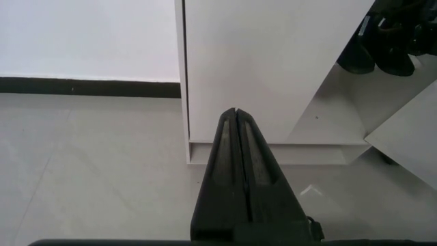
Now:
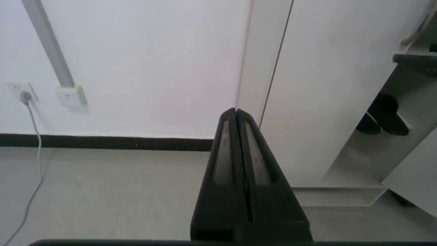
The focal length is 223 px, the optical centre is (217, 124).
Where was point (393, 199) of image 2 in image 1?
[377, 156]
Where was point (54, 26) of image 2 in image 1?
out of view
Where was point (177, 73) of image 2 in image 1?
out of view
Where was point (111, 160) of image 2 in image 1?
[40, 107]
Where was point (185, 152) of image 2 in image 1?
[133, 98]
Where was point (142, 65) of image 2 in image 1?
out of view
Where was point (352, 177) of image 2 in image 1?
[331, 131]
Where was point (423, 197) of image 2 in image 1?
[413, 158]
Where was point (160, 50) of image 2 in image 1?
out of view
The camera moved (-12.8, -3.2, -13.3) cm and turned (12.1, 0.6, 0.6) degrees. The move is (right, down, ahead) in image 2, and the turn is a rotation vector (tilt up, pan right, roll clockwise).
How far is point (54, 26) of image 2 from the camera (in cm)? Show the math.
Match in image 1: out of view, so can't triangulate
Estimated depth: about 48.7 cm
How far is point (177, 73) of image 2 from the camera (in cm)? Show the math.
Match in image 1: out of view, so can't triangulate
Estimated depth: about 57.0 cm
